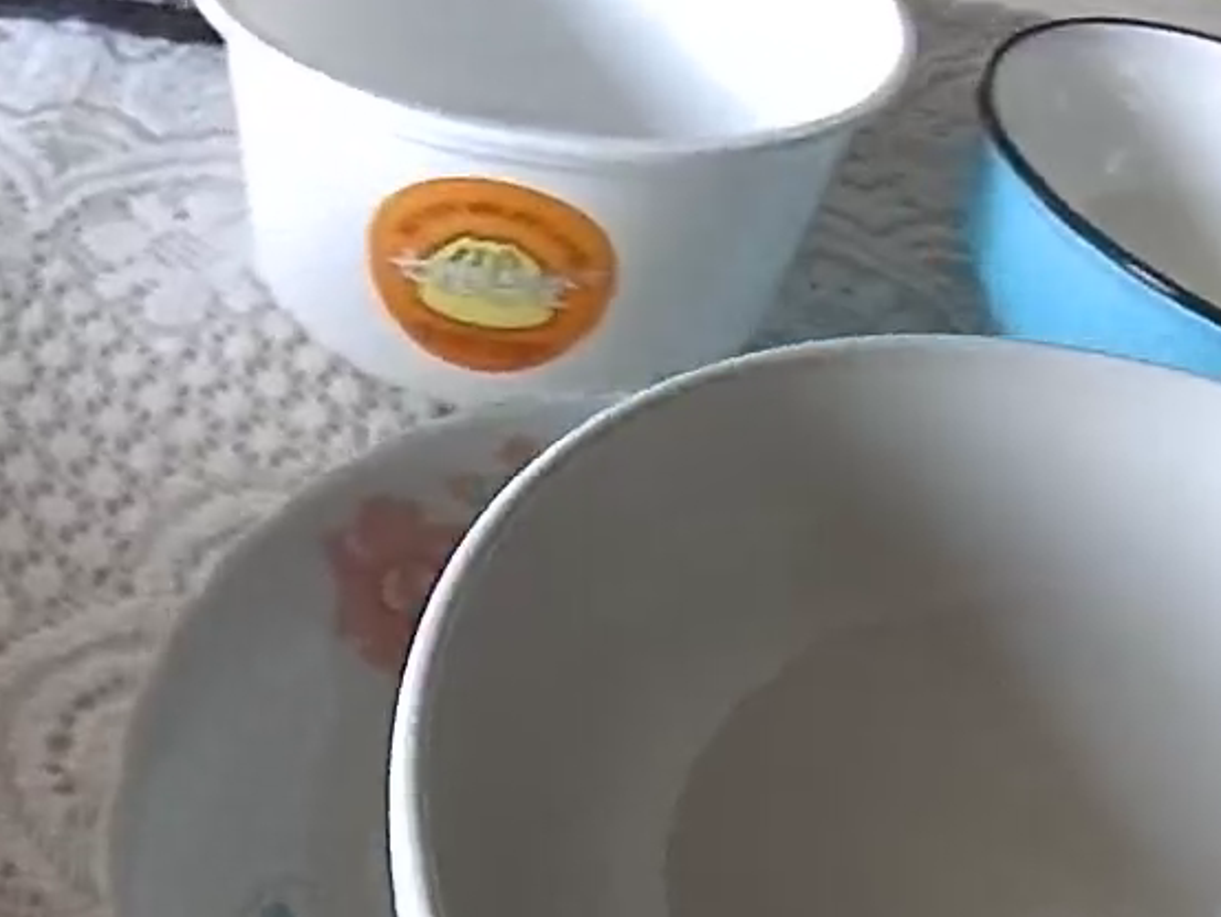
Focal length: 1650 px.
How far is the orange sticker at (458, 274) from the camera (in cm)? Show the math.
Real size ≈ 4.7 cm
Edge pixels: (371, 274), (616, 274)
Size in pixels = 616 - 371 = 245 px
Distance from the camera = focal length · real size / size in pixels = 1650 · 4.7 / 245 = 31.7 cm
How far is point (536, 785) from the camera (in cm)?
14.7
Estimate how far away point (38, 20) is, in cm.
43.3
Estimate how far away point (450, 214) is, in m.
0.29
